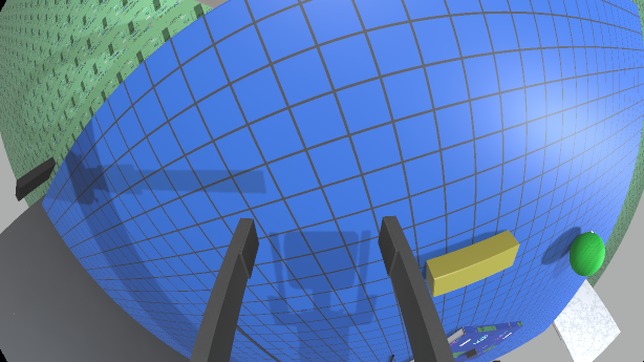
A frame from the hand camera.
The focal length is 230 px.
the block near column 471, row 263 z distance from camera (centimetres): 15.7
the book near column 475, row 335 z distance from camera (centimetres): 25.8
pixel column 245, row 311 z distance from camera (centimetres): 23.1
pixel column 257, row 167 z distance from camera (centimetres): 14.5
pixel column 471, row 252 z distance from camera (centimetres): 16.7
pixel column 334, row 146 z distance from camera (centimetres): 13.7
